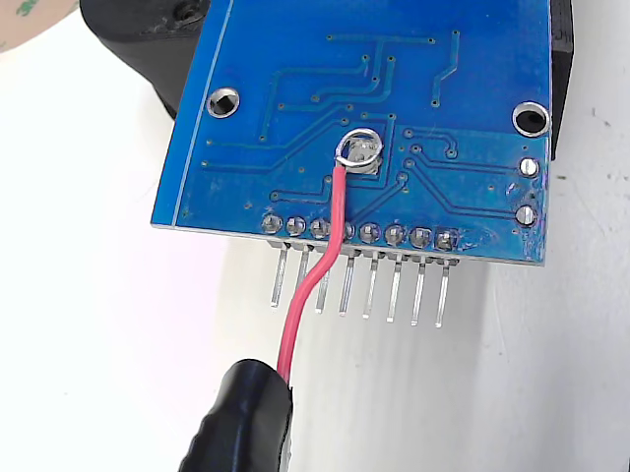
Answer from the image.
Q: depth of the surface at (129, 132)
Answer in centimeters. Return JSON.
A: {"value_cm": 25.9}
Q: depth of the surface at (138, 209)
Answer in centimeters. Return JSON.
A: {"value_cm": 24.7}
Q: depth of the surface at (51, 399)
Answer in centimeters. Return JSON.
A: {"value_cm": 23.2}
